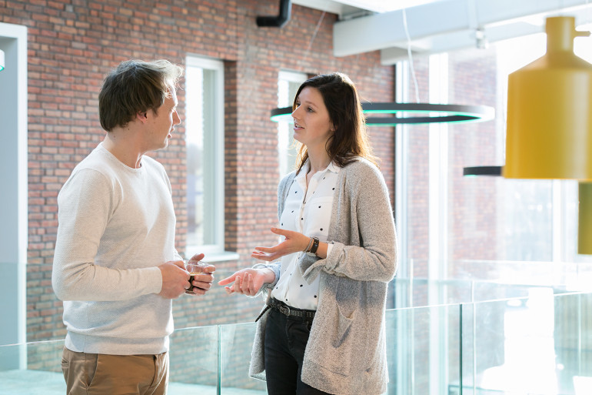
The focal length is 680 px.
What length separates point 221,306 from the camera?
479 cm

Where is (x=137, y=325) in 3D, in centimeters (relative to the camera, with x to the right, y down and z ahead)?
(-42, 34, 179)

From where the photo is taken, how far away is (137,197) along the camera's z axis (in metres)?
1.79

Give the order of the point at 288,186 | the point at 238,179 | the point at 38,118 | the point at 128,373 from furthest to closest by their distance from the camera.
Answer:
the point at 238,179 → the point at 38,118 → the point at 288,186 → the point at 128,373

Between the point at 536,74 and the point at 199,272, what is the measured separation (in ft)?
4.53

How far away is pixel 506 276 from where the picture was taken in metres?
6.33

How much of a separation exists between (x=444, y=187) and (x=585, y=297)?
6.98m

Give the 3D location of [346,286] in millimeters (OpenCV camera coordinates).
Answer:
(140, 248, 1883)

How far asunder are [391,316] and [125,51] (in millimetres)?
5441

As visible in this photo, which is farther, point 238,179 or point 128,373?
point 238,179

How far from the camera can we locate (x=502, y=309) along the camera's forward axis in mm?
3770

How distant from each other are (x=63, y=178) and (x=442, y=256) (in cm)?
607

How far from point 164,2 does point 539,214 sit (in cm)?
582

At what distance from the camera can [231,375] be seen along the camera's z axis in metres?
2.76

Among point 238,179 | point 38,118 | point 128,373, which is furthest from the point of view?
point 238,179

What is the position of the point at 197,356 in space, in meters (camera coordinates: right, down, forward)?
(-0.40, 0.63, 2.72)

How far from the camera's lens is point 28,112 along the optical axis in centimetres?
689

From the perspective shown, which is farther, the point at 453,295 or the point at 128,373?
the point at 453,295

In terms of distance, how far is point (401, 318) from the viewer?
3354mm

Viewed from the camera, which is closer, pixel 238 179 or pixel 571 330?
pixel 571 330

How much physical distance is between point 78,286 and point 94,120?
618cm

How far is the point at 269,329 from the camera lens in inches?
80.7

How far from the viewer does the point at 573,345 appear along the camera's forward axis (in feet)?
12.7
